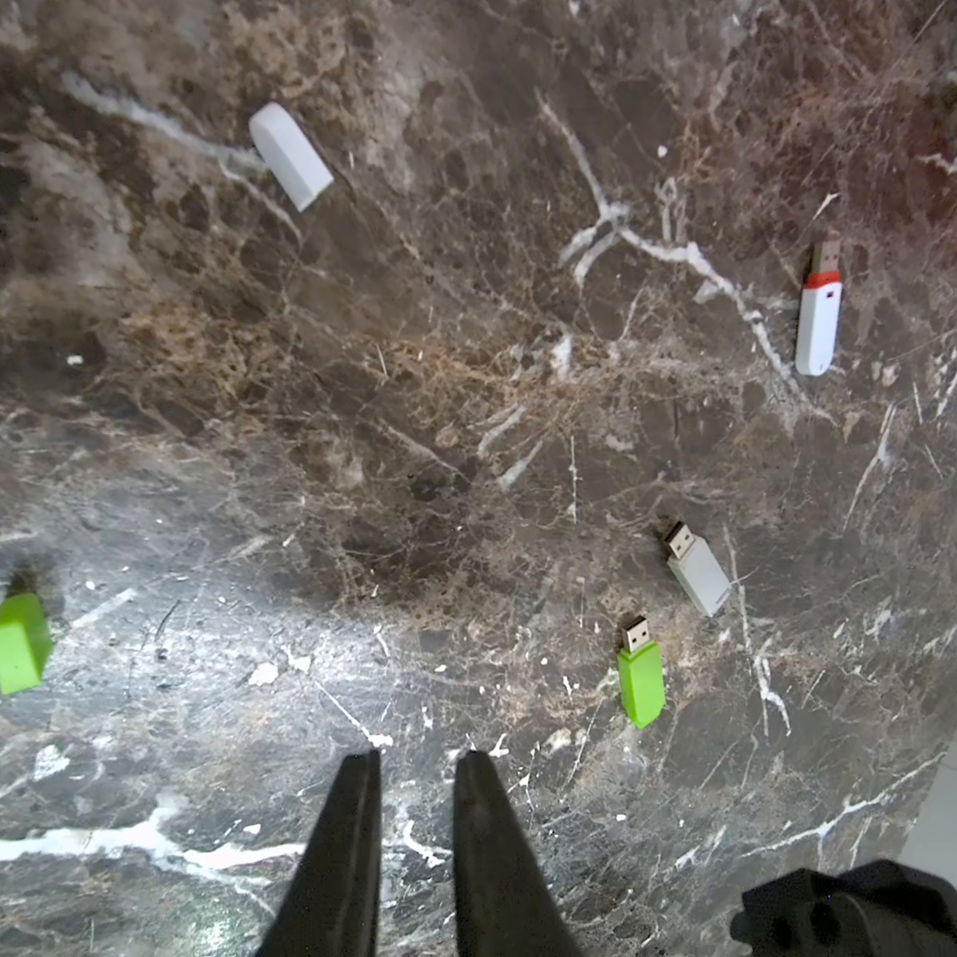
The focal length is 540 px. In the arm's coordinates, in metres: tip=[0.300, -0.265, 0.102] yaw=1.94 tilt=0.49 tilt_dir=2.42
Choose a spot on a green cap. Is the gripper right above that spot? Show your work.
Green cap: pixel (17, 642)
Spot straight below the gripper: (295, 578)
Offset right in the image ~ -0.071 m
Offset up in the image ~ 0.005 m, after correcting for the viewing angle (in raw pixels, the point is below the landing spot)
Image right, in the arm's axes = (cos(yaw), sin(yaw)) = (cos(1.94), sin(1.94)) = (-0.361, 0.933)
Image up, in the arm's axes = (-sin(yaw), cos(yaw)) = (-0.933, -0.361)
Move = offset right * image right + offset up * image up = -0.071 * (-0.361, 0.933) + 0.005 * (-0.933, -0.361) = (0.021, -0.068) m
Goal = tip + move = (0.300, -0.265) + (0.021, -0.068) = (0.321, -0.333) m
Length of the move = sqrt(0.021**2 + (-0.068)**2) = 0.071 m
Lined up (within 0.02 m)? 0.071 >= 0.02, so no
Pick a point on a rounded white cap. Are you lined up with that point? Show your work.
Rounded white cap: pixel (289, 163)
Spot straight below the gripper: (295, 578)
Offset right in the image ~ 0.001 m
Offset up in the image ~ 0.110 m
Image right, in the arm's axes = (cos(yaw), sin(yaw)) = (cos(1.94), sin(1.94)) = (-0.361, 0.933)
Image up, in the arm's axes = (-sin(yaw), cos(yaw)) = (-0.933, -0.361)
Move = offset right * image right + offset up * image up = 0.001 * (-0.361, 0.933) + 0.110 * (-0.933, -0.361) = (-0.103, -0.039) m
Goal = tip + move = (0.300, -0.265) + (-0.103, -0.039) = (0.197, -0.304) m
Length of the move = sqrt((-0.103)**2 + (-0.039)**2) = 0.110 m
Lined up (within 0.02 m)? 0.110 >= 0.02, so no
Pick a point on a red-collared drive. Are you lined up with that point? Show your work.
Red-collared drive: pixel (820, 318)
Spot straight below the gripper: (295, 578)
Offset right in the image ~ 0.240 m
Offset up in the image ~ 0.078 m
Image right, in the arm's axes = (cos(yaw), sin(yaw)) = (cos(1.94), sin(1.94)) = (-0.361, 0.933)
Image up, in the arm's axes = (-sin(yaw), cos(yaw)) = (-0.933, -0.361)
Move = offset right * image right + offset up * image up = 0.240 * (-0.361, 0.933) + 0.078 * (-0.933, -0.361) = (-0.159, 0.196) m
Goal = tip + move = (0.300, -0.265) + (-0.159, 0.196) = (0.141, -0.069) m
Length of the move = sqrt((-0.159)**2 + 0.196**2) = 0.252 m
Lined up (within 0.02 m)? 0.252 >= 0.02, so no
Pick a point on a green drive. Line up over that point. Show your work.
Green drive: pixel (641, 679)
Spot straight below the gripper: (295, 578)
Offset right in the image ~ 0.156 m
Offset up in the image ~ -0.074 m
Image right, in the arm's axes = (cos(yaw), sin(yaw)) = (cos(1.94), sin(1.94)) = (-0.361, 0.933)
Image up, in the arm's axes = (-sin(yaw), cos(yaw)) = (-0.933, -0.361)
Move = offset right * image right + offset up * image up = 0.156 * (-0.361, 0.933) + (-0.074) * (-0.933, -0.361) = (0.013, 0.172) m
Goal = tip + move = (0.300, -0.265) + (0.013, 0.172) = (0.313, -0.093) m
Length of the move = sqrt(0.013**2 + 0.172**2) = 0.172 m
Lined up already (within 0.02 m)? 0.172 >= 0.02, so no
